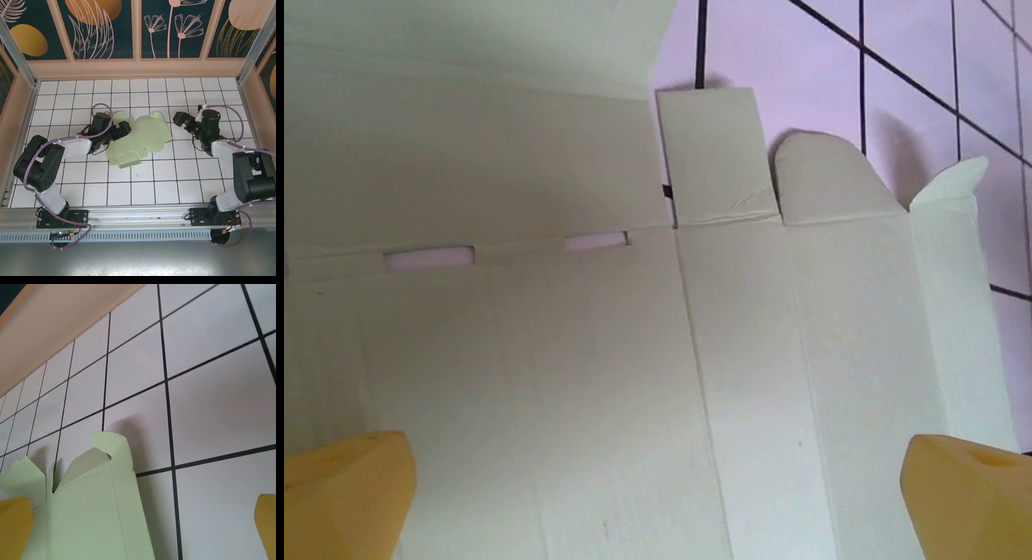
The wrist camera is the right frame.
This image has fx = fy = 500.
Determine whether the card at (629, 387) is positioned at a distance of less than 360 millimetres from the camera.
yes
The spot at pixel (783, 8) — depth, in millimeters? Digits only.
204
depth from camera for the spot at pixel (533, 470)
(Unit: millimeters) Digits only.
124
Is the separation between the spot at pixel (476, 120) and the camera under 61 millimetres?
no
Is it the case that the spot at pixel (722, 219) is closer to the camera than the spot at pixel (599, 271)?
no
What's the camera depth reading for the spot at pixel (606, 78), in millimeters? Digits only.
149
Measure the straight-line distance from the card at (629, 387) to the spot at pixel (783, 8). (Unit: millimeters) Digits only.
167
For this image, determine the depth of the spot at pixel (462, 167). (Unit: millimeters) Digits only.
121
